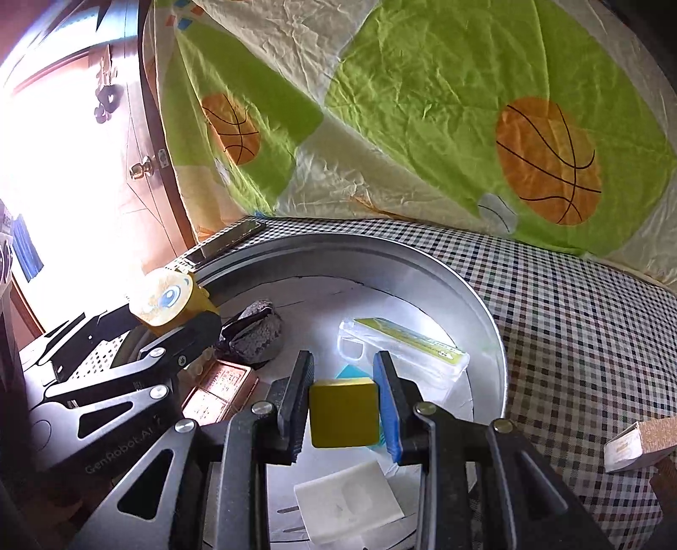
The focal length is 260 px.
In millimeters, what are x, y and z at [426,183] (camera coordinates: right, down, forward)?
(118, -151, 329)

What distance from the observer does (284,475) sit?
127mm

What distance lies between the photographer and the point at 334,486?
10.3 centimetres

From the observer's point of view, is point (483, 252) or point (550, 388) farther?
point (483, 252)

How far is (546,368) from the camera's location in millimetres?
157

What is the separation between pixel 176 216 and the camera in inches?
23.35

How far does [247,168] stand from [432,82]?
34.6 centimetres

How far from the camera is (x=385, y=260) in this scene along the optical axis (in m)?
0.227

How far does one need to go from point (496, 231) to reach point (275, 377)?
0.339 metres

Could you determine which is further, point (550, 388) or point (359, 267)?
point (359, 267)

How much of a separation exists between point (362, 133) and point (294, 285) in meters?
0.235

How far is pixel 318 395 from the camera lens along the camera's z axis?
9.6cm

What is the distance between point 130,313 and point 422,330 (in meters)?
0.222

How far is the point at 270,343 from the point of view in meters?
0.200

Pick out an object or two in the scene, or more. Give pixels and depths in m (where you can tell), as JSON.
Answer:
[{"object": "cork-topped block", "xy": [638, 440]}, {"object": "tray", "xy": [486, 321], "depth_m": 0.132}, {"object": "yellow square block", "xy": [344, 413], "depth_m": 0.092}, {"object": "clear plastic case", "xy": [405, 346]}]

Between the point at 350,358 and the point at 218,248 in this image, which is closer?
the point at 350,358

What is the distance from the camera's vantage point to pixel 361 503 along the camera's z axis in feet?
0.305

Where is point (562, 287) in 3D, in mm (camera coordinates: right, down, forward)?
(259, -5, 223)
